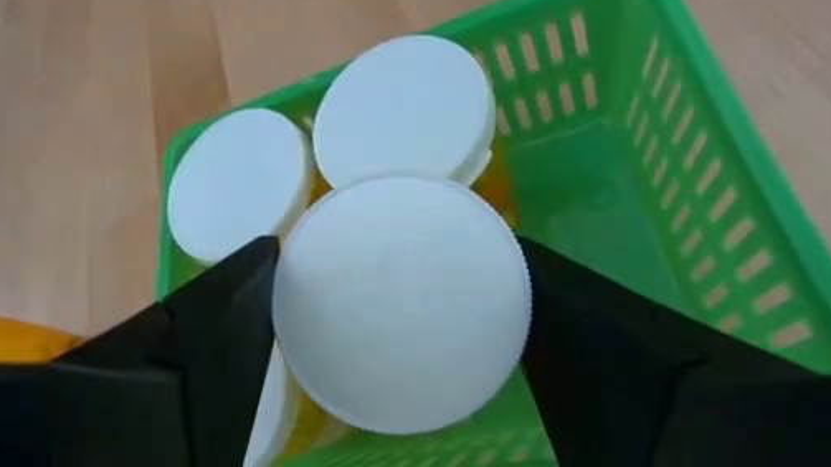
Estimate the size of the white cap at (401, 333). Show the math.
Actual span ≈ 4.1 cm
Endpoints: (401, 177), (401, 433)
Span in pixels = 433 - 177 = 256 px
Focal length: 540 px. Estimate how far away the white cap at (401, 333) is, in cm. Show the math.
Depth = focal length × actual span / span in pixels = 540 × 4.1 / 256 = 8.6 cm
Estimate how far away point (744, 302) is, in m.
0.114
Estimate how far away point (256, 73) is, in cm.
26.3
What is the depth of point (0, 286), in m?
0.287
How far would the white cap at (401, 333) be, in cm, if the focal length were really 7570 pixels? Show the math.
Depth = focal length × actual span / span in pixels = 7570 × 4.1 / 256 = 121.2 cm
